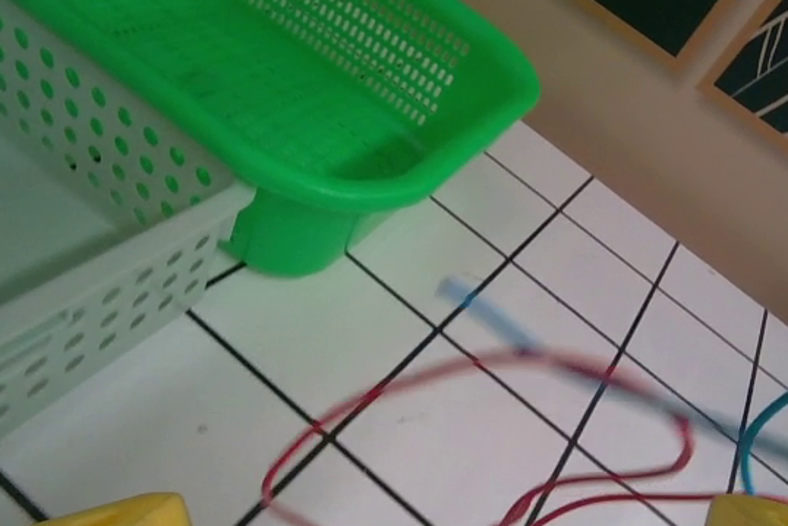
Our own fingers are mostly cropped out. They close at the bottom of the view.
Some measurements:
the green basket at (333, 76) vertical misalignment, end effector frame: Up: 3.6 cm
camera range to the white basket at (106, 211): 28.4 cm
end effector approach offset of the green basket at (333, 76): 41.5 cm
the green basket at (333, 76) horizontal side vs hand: Left
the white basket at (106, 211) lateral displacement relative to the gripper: Left: 16.8 cm
